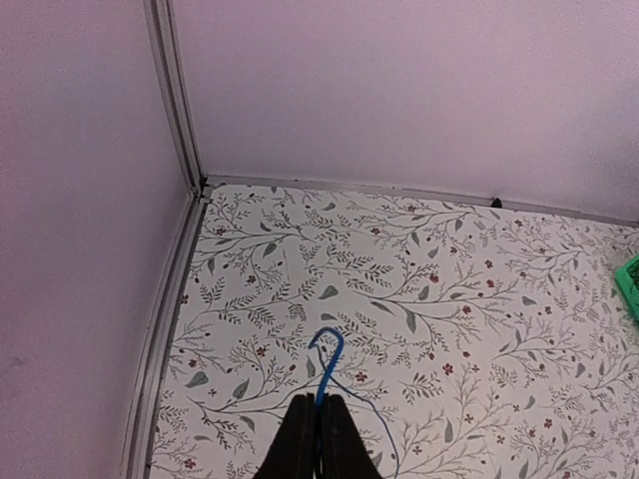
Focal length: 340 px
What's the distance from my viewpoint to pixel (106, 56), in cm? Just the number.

30.4

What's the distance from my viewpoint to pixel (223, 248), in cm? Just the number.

53.3

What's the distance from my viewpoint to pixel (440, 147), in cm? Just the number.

57.2

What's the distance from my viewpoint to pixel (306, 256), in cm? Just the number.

53.3

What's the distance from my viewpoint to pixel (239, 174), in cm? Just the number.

64.4

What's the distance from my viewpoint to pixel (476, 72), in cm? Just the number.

44.5

